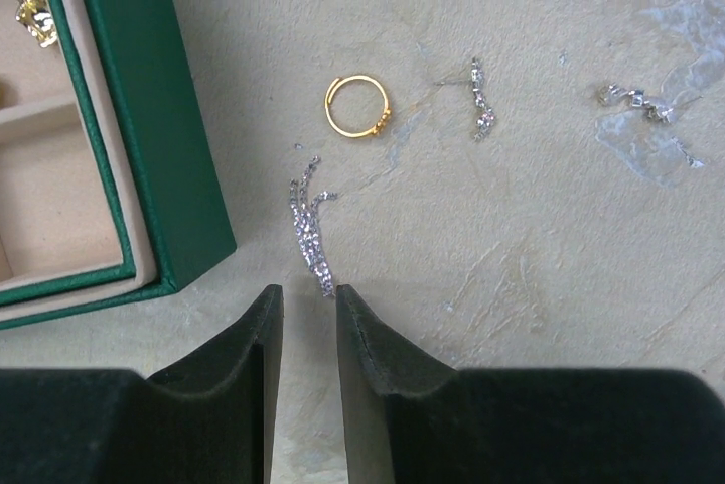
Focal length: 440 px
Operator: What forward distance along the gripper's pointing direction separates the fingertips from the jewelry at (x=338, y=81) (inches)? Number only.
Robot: 2.2
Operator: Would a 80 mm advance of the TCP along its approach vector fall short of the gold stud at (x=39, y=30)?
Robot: no
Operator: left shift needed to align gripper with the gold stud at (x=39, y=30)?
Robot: yes
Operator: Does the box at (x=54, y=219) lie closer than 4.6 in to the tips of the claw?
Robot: yes
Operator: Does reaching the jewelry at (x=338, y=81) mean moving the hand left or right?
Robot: right
